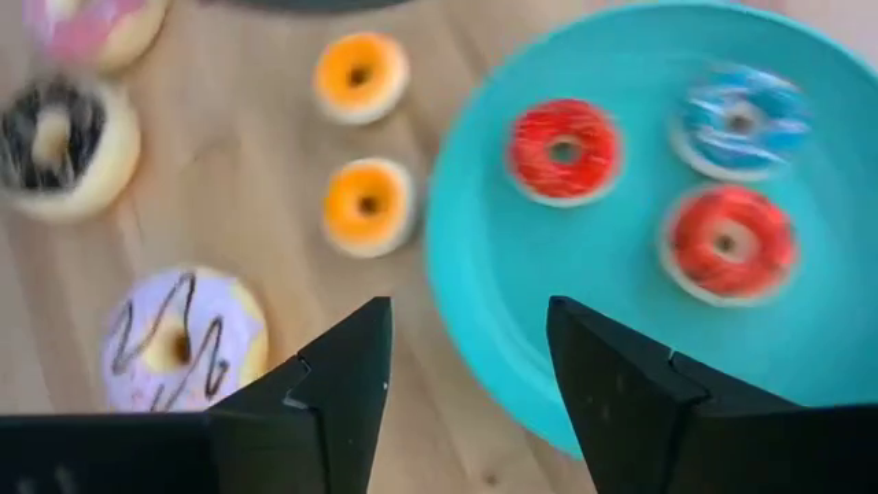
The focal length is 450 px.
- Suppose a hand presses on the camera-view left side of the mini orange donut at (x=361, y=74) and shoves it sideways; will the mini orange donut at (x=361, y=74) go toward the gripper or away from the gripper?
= toward the gripper
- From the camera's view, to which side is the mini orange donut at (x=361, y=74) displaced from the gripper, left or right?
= left
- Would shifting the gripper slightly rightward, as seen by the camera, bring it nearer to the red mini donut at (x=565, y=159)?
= yes
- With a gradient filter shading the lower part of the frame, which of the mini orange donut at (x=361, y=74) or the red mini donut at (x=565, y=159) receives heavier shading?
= the red mini donut
